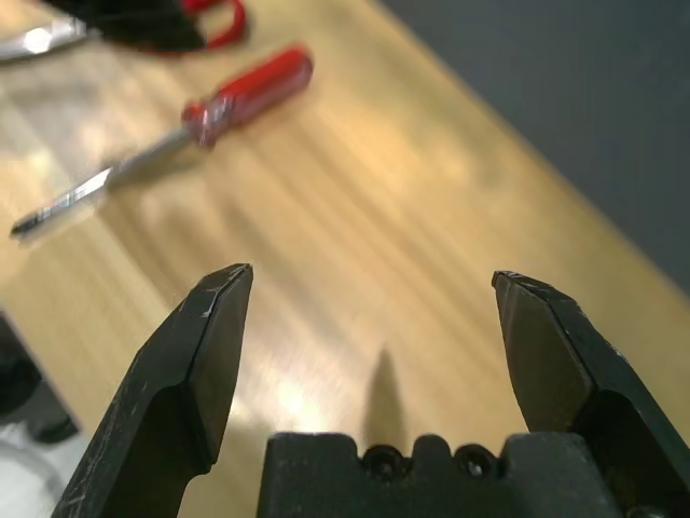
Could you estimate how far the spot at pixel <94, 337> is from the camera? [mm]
185

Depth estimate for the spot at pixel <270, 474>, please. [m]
0.06

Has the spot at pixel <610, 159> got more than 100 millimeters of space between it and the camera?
yes

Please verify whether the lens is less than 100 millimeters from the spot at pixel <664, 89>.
no

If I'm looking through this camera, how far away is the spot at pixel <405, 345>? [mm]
210

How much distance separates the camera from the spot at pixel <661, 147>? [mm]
220

